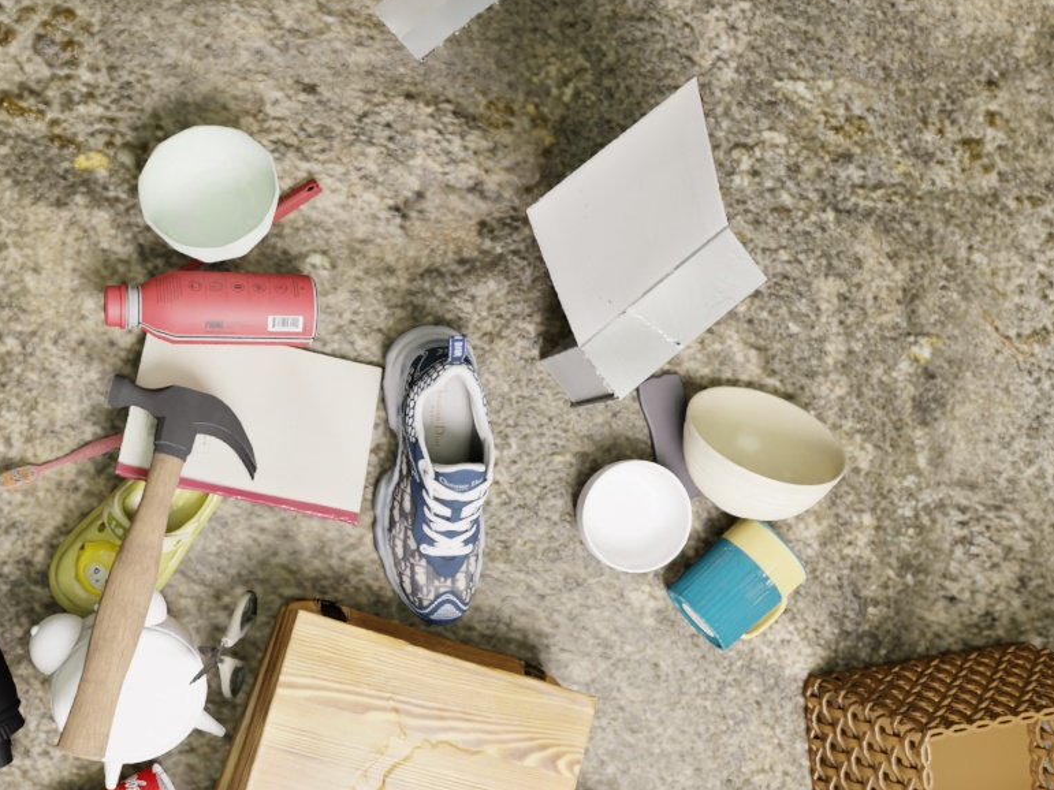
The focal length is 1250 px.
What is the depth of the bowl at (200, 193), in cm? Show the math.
Edges: (138, 192), (280, 192)
Actual size ≈ 12.1 cm
Apparent size = 280 - 138 = 142 px
Distance = focal length · actual size / apparent size = 1250 · 12.1 / 142 = 106.5 cm
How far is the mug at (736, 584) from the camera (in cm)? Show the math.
Edges: (695, 628), (785, 542)
Actual size ≈ 11.8 cm
Apparent size = √((785 - 695)² + (628 - 542)²) = 124 px
Distance = focal length · actual size / apparent size = 1250 · 11.8 / 124 = 119.0 cm
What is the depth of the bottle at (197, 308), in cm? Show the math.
Edges: (104, 303), (316, 310)
Actual size ≈ 18.1 cm
Apparent size = √((316 - 104)² + (310 - 303)²) = 212 px
Distance = focal length · actual size / apparent size = 1250 · 18.1 / 212 = 106.7 cm
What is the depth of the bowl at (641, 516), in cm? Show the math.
Edges: (576, 516), (692, 516)
Actual size ≈ 10.8 cm
Apparent size = 692 - 576 = 116 px
Distance = focal length · actual size / apparent size = 1250 · 10.8 / 116 = 116.4 cm
